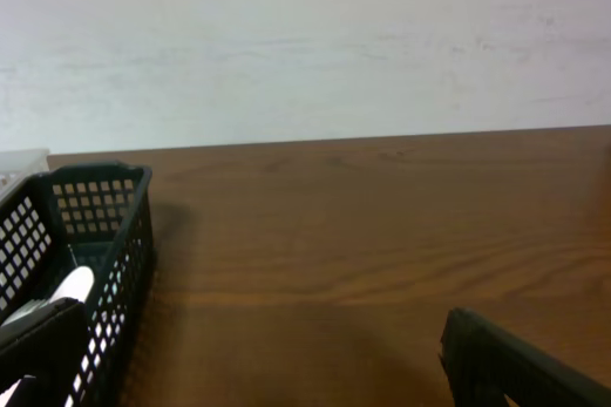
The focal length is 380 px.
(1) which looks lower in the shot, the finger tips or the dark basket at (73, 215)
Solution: the finger tips
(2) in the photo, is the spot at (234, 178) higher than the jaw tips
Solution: yes
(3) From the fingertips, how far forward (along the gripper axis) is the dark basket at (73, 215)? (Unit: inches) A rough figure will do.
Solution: 11
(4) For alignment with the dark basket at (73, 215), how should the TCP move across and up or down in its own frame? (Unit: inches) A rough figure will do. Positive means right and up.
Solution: -8, -4
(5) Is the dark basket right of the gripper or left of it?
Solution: left
